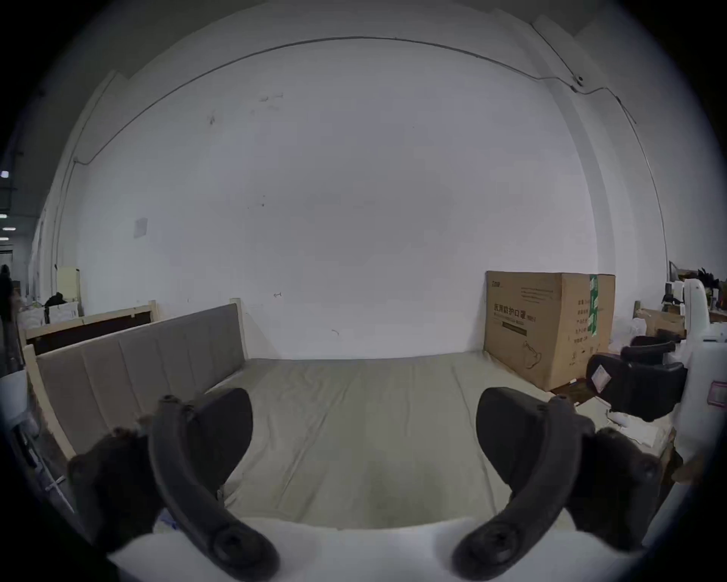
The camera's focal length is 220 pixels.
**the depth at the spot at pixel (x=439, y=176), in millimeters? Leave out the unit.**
1121

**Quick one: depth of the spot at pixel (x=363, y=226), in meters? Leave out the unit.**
1.158

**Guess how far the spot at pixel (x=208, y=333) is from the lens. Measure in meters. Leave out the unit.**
0.833

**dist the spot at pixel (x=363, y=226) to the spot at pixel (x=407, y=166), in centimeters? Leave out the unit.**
45.8

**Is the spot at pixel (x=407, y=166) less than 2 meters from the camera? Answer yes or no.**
Yes

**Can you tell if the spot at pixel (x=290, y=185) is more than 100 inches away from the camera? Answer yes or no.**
No

